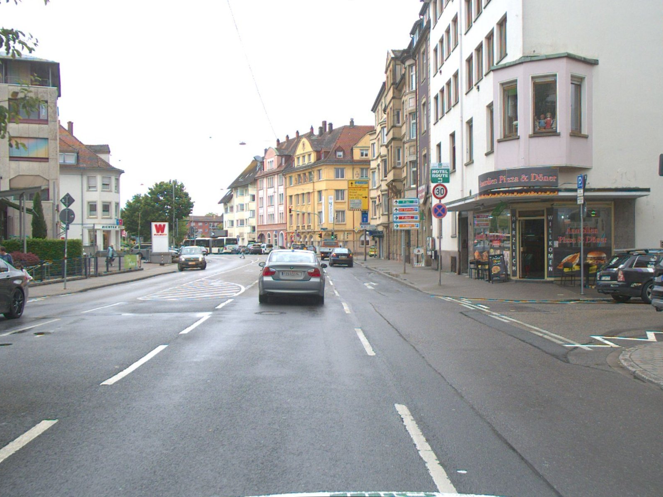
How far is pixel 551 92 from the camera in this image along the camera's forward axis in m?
26.9

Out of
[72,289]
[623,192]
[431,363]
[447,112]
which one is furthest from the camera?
[447,112]

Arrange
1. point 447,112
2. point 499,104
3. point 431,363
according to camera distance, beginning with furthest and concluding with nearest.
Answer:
point 447,112, point 499,104, point 431,363

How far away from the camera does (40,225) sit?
143 feet

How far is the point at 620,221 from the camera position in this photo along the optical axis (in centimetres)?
2372

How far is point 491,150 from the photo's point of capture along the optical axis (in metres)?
28.3

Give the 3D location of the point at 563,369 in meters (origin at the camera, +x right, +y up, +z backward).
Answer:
(2.98, -1.48, -8.52)

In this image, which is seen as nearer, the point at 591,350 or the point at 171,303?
the point at 591,350

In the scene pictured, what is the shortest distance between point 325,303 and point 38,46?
12698 millimetres

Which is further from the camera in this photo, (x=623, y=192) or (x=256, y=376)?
(x=623, y=192)

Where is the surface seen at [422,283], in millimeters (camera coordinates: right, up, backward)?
(3627, -1355, -26722)

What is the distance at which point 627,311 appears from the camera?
52.0 feet

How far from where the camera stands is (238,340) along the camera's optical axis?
10.6 meters

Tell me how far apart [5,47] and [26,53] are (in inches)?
6.0

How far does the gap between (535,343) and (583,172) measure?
14.6 metres

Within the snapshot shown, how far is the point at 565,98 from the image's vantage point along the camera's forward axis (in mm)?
22743

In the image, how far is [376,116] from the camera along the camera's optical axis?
7792cm

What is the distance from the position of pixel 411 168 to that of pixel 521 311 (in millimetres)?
32499

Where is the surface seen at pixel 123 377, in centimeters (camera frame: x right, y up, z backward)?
(-236, -140, -766)

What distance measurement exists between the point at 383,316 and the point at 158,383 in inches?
310

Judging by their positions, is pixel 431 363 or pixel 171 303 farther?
pixel 171 303

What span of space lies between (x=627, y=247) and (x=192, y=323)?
1348 cm

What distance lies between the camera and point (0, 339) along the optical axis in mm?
11193
